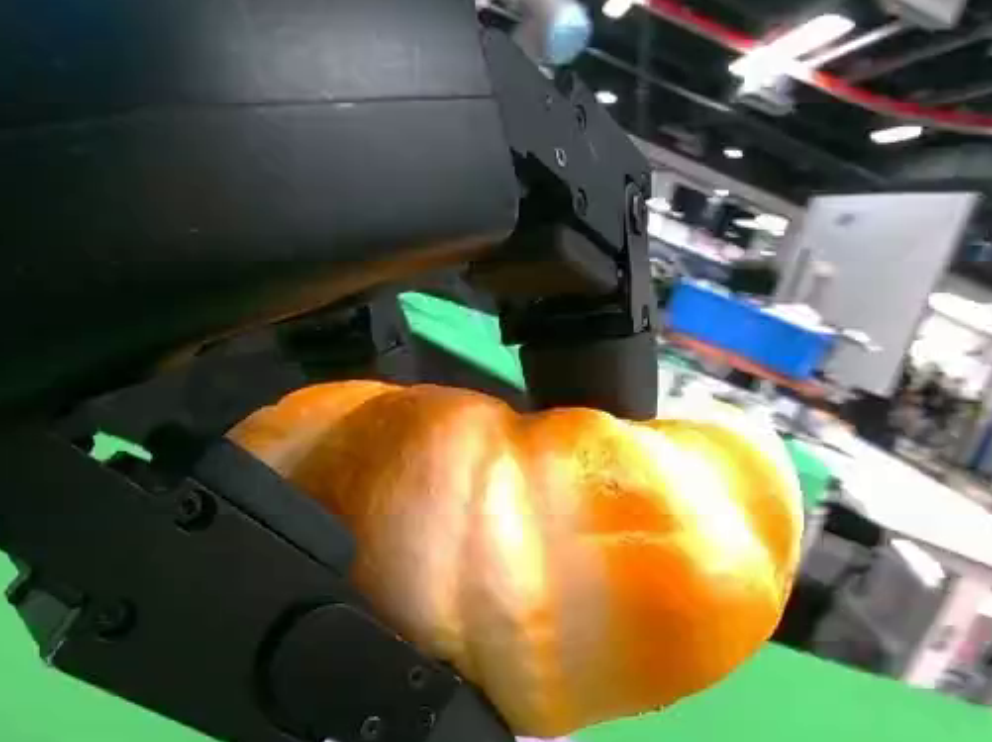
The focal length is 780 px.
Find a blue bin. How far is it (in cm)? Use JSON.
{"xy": [709, 317], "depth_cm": 110.7}
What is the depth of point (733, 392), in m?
1.119
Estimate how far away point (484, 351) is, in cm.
99.6
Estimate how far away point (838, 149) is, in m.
6.162
